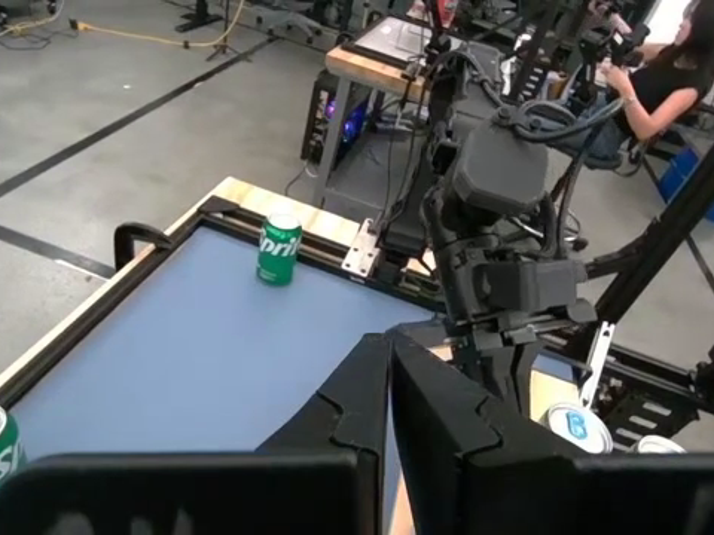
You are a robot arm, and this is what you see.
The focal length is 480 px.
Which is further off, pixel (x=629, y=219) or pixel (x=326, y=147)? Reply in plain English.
I think pixel (x=629, y=219).
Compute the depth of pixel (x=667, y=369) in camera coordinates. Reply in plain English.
Around 94.7 cm.
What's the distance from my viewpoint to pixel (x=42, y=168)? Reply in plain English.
That's 210.8 cm.
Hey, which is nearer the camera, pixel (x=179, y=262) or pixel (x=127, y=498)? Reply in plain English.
That would be pixel (x=127, y=498).
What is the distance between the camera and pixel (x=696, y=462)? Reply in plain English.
It's 3.5 cm away.
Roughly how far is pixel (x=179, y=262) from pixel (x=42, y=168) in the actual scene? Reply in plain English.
Looks like 178.8 cm.
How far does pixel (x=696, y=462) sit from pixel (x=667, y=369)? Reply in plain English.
Looks like 109.5 cm.
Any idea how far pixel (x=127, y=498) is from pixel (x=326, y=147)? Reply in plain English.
204.6 cm
